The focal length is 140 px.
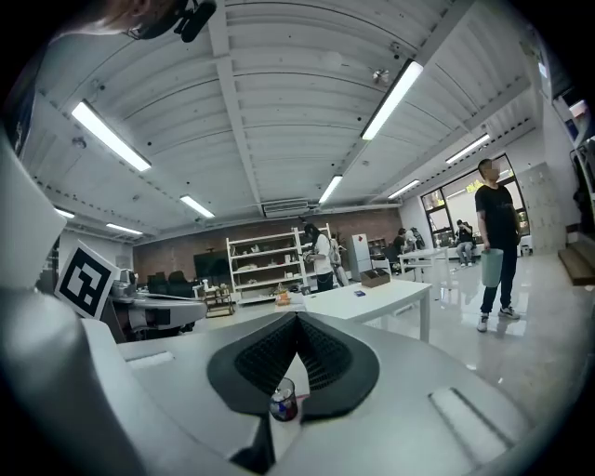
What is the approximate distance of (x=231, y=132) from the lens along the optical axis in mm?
1499

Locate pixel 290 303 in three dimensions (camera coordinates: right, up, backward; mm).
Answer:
(-108, -924, -2027)

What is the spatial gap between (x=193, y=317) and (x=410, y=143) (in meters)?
3.658

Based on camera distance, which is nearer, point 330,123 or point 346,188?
point 330,123

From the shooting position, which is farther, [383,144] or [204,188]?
[204,188]

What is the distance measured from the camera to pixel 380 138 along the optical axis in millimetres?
1957

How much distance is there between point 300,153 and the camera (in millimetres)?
2229

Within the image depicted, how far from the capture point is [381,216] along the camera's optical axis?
4994mm

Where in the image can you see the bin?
(284, 402)

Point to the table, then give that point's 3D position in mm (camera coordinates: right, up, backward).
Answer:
[372, 300], at (452, -354, -761)

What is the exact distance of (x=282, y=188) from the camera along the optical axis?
10.880 ft

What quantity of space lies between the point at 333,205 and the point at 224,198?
344.9cm

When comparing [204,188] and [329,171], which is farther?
[329,171]

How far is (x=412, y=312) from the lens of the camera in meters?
1.587

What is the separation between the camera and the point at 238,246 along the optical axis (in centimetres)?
413.3

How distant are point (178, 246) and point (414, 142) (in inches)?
276.61

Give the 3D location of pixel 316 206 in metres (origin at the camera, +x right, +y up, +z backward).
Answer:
(0.591, 1.114, -4.313)

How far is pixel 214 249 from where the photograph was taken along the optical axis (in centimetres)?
413.7

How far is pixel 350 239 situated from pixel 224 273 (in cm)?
396.2
